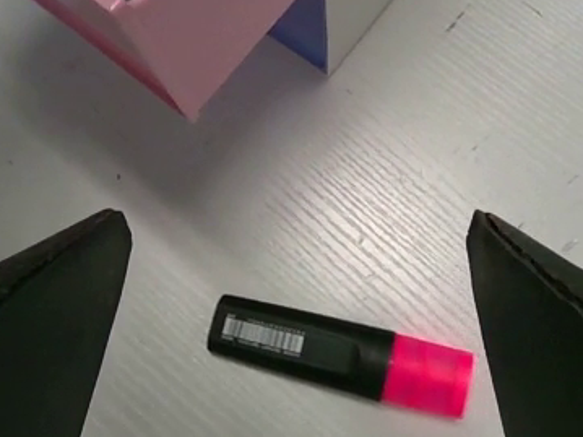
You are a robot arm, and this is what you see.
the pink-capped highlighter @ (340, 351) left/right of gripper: right
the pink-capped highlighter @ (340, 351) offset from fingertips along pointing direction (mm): 17
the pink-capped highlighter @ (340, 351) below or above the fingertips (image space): below
